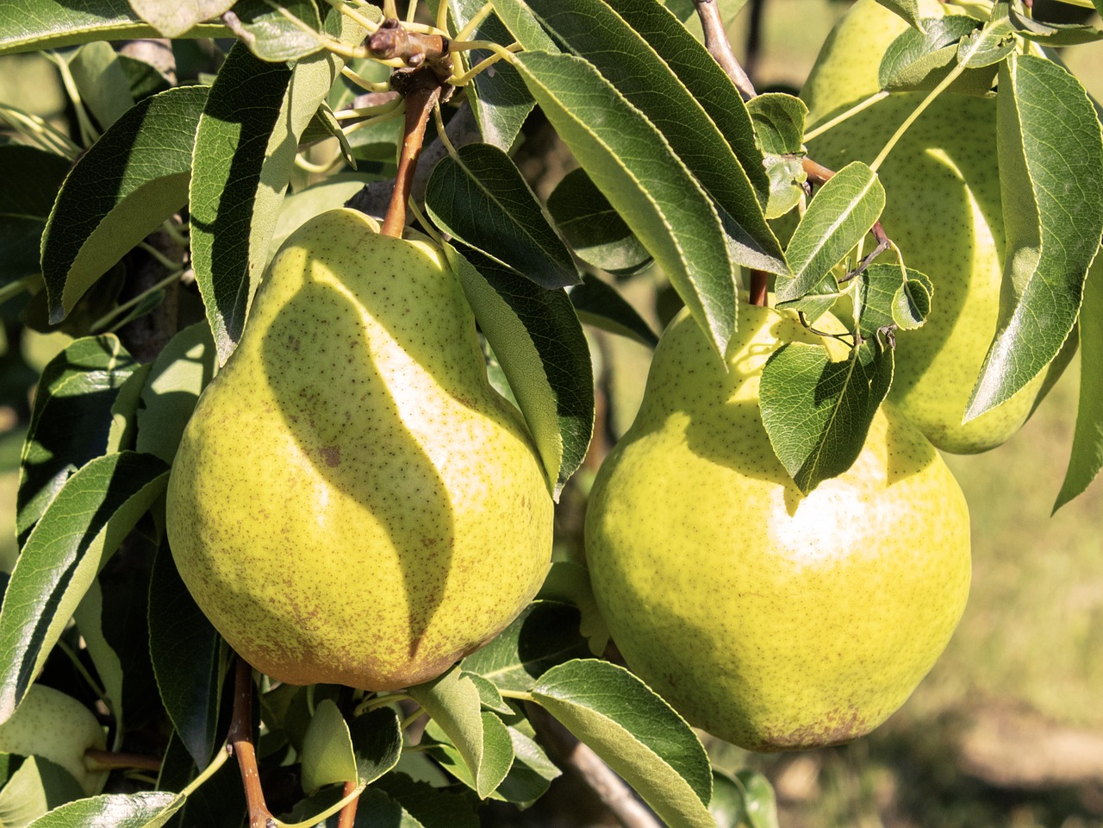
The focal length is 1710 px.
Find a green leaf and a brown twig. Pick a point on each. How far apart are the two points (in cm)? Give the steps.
Green leaf: at (249, 173), depth ≈ 34.4 cm
Brown twig: at (412, 141), depth ≈ 35.6 cm
Difference across the image ≈ 3.3 cm
Depth difference = 35.6 - 34.4 = 1.2 cm
Straight-line distance = √(difference across the image² + depth difference²) = √(3.3² + 1.2²) = 3.5 cm
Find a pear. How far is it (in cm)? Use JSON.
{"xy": [357, 470], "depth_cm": 34.4}
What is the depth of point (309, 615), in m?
0.34
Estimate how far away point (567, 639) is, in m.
0.44
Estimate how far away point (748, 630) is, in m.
0.38
